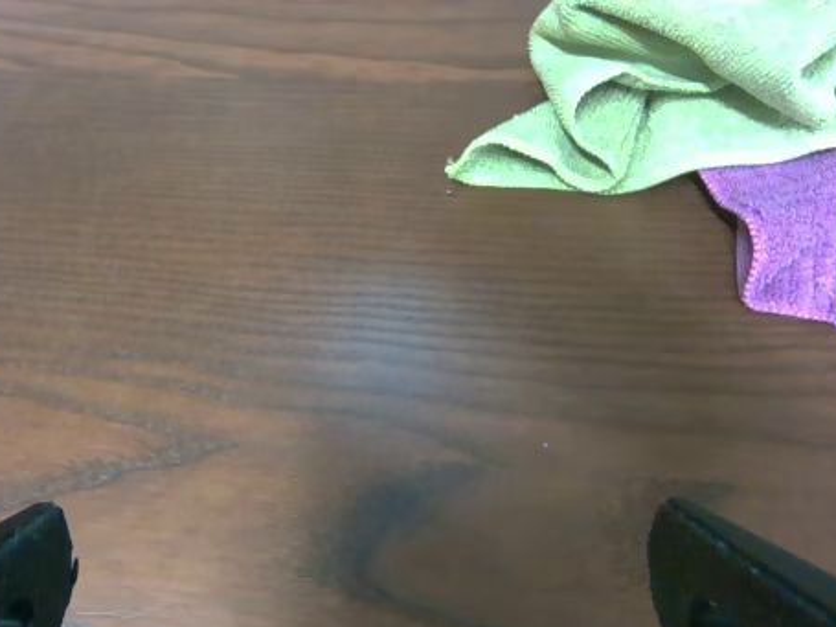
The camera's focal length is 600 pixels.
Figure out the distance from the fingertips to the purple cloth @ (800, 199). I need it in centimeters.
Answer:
21.6 cm
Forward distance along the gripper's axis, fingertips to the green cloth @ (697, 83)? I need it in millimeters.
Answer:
173 mm
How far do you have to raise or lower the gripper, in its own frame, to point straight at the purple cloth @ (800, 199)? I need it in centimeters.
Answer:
up: 2.5 cm
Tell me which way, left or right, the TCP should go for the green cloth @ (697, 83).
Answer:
right
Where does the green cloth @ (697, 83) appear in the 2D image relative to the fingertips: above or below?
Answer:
above
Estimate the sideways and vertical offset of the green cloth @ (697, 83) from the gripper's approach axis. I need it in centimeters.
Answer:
right: 13.1 cm, then up: 6.2 cm
